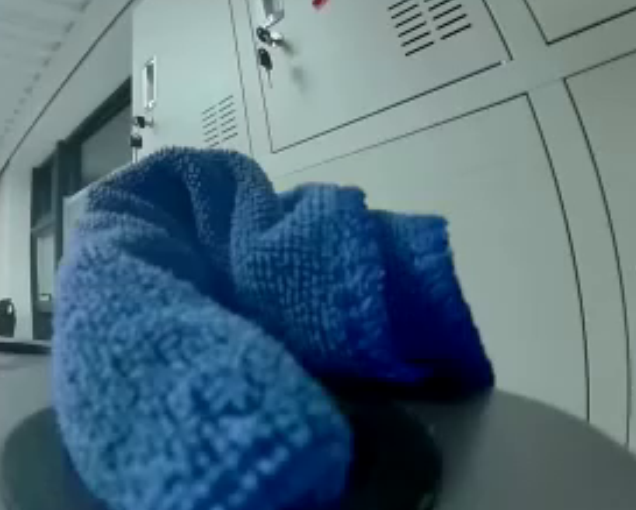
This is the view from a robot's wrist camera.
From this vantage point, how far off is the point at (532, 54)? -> The image puts the point at (532, 54) at a depth of 24 cm.
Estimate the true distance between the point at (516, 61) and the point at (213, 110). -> The segment joining the point at (516, 61) and the point at (213, 110) has a length of 37 cm.
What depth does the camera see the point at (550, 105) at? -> The point at (550, 105) lies at roughly 24 cm from the camera.
